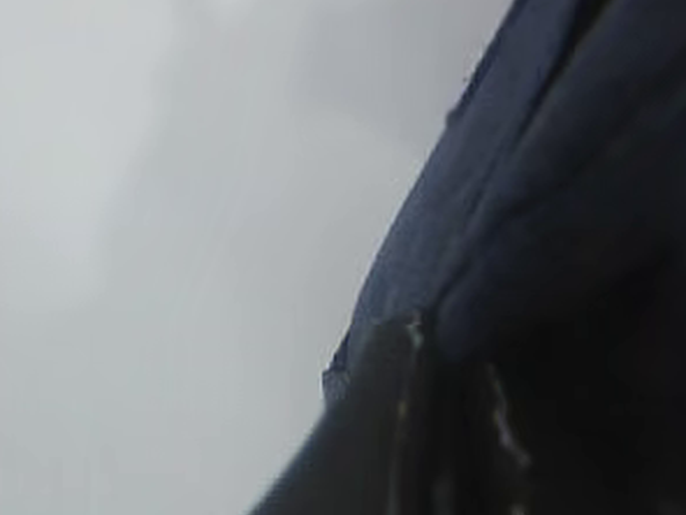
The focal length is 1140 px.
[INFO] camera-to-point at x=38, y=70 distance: 29.2 cm
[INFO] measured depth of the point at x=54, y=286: 26.5 cm
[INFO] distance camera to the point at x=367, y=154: 25.6 cm
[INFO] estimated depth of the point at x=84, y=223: 27.0 cm
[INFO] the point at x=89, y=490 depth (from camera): 24.3 cm
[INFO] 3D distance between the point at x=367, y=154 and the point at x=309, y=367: 4.9 cm
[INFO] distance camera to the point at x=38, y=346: 26.0 cm
